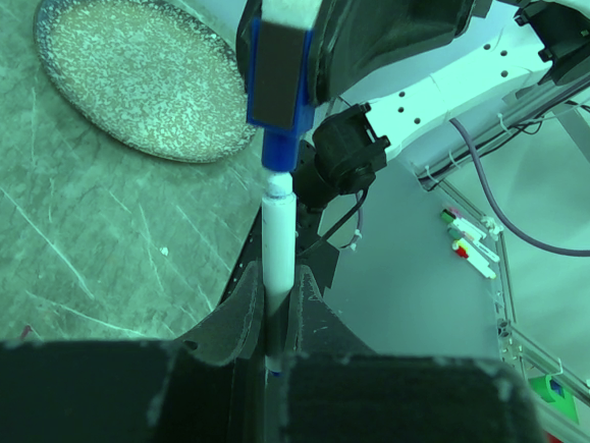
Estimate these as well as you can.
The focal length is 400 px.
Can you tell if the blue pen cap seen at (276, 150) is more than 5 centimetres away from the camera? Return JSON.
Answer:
{"result": true}
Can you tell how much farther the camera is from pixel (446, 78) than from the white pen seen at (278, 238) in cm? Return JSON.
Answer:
{"result_cm": 32}
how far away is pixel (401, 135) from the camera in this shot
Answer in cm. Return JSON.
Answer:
{"result_cm": 44}
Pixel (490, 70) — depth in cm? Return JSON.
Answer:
{"result_cm": 42}
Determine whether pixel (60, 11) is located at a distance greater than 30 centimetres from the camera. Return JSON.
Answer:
{"result": true}
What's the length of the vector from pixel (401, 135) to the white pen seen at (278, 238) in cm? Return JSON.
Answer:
{"result_cm": 36}
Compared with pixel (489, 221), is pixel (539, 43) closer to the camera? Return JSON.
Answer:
{"result": true}
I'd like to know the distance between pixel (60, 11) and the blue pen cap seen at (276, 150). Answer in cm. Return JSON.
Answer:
{"result_cm": 49}
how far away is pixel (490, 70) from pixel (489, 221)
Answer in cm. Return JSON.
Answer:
{"result_cm": 56}
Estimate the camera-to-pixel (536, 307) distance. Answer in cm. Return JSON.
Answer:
{"result_cm": 115}
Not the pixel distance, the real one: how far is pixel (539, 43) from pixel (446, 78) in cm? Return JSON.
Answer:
{"result_cm": 9}
